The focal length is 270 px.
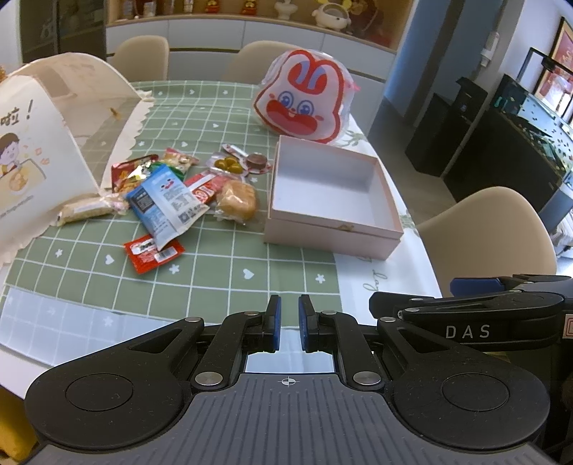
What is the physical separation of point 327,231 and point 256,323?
0.931 ft

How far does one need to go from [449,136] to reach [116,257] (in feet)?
8.166

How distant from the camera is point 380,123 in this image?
2754mm

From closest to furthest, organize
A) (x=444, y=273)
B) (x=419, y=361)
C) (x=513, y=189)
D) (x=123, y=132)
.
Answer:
1. (x=419, y=361)
2. (x=123, y=132)
3. (x=444, y=273)
4. (x=513, y=189)

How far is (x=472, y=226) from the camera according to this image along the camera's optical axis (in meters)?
0.643

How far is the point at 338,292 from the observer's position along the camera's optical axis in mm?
364

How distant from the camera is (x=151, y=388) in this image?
52 millimetres

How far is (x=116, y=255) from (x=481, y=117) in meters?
2.581

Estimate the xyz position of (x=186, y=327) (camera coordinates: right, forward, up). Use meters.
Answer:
(-0.035, 0.085, -0.032)

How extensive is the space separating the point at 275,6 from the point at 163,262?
1612 millimetres

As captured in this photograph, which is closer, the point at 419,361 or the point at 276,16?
the point at 419,361

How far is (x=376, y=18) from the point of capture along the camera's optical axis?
1.178 meters

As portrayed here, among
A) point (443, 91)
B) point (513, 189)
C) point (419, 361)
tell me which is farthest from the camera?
point (443, 91)

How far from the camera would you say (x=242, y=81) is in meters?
1.002

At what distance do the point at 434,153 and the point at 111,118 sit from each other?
2.413 meters

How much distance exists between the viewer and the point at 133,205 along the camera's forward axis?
0.369 m

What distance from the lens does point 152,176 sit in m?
0.397

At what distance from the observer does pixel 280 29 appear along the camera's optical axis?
3.612 feet

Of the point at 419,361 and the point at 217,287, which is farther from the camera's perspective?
the point at 217,287

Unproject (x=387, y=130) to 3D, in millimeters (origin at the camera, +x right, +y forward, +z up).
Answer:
(1110, 2669, 1180)

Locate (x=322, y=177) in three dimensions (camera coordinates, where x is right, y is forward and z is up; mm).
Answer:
(69, 518, 116)

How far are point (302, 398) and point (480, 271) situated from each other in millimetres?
773
